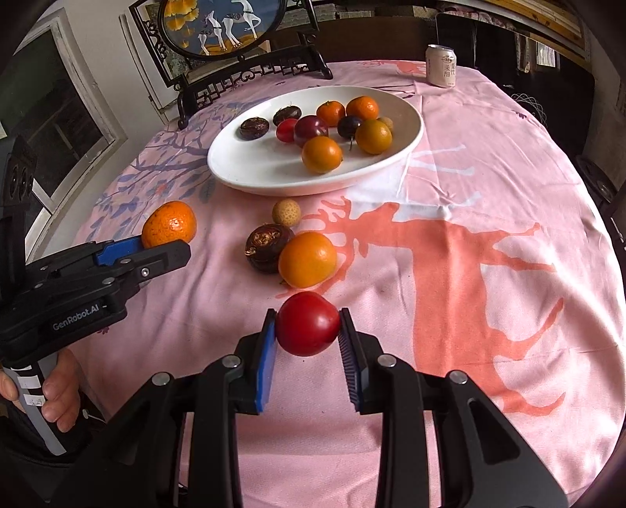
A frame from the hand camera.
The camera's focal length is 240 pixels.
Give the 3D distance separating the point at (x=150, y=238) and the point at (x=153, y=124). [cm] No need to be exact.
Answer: ~153 centimetres
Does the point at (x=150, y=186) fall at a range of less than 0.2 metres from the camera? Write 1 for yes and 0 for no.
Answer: 0
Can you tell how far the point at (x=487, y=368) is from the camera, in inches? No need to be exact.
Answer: ~4 inches
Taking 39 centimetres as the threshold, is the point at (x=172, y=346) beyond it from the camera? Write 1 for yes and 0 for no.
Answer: 0
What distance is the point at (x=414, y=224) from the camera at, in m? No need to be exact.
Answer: ~0.18 metres
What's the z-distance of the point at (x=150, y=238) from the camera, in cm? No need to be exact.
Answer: ~13 centimetres
